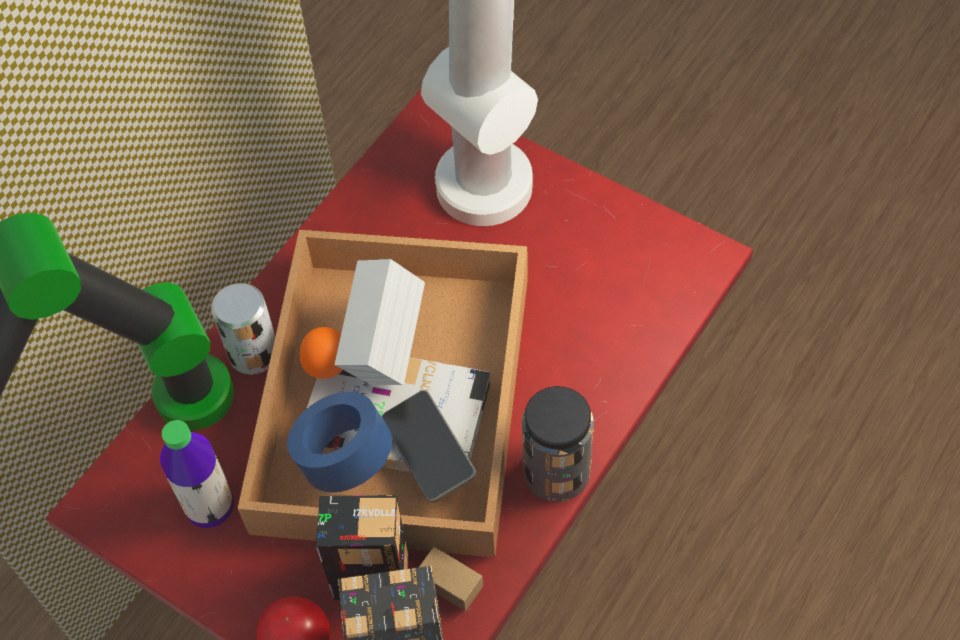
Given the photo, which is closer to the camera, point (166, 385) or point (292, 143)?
point (166, 385)

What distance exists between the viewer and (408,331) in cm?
180.4

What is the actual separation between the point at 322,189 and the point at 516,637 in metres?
0.855

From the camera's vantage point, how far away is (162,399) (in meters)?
1.819

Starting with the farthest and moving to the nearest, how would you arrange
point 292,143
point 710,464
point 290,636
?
point 710,464 → point 292,143 → point 290,636

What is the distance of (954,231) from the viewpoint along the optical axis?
297.5 cm

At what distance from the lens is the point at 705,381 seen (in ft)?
9.225

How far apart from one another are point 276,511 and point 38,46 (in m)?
0.616

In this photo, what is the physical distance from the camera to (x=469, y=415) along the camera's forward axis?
5.885ft

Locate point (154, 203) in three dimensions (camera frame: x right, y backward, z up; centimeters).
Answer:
(-46.7, -207.9, 16.7)

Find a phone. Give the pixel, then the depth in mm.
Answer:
[428,446], 1752 mm

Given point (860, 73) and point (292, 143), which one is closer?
point (292, 143)

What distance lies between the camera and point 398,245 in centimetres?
188.6

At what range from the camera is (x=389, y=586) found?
1.528 meters

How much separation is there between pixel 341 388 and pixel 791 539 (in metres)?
1.142

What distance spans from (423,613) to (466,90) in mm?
655

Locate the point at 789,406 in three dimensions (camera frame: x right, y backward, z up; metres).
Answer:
(0.593, -2.776, -0.166)

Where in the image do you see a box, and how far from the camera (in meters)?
(390, 606), 1.516 meters

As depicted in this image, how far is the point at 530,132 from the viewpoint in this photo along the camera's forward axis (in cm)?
315.4
